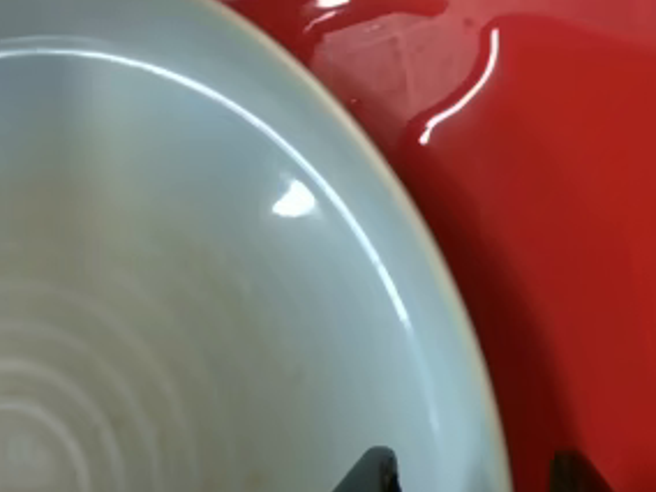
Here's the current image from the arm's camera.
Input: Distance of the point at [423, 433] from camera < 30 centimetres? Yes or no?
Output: Yes.
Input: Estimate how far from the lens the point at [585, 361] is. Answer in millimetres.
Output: About 110 millimetres.
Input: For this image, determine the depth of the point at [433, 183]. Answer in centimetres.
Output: About 11.9 centimetres.
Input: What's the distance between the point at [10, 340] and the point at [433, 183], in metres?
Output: About 0.074 metres.
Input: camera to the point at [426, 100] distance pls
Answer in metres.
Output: About 0.120 metres.
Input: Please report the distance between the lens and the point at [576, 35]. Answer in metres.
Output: About 0.112 metres.
